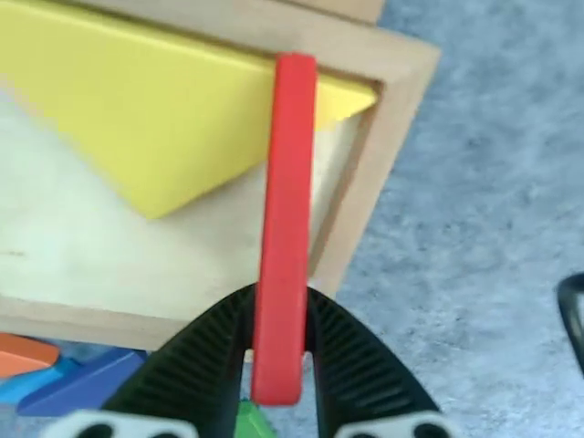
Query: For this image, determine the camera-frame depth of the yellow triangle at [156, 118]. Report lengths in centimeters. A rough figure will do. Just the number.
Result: 10
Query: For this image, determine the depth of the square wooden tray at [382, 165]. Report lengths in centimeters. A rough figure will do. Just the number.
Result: 11
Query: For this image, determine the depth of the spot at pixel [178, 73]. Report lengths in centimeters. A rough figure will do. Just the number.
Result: 9
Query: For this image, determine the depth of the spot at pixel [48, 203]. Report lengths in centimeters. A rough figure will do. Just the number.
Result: 12
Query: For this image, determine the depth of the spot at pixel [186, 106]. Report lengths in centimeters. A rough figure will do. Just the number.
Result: 9
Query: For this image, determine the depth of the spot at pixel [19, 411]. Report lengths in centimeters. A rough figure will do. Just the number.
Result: 15
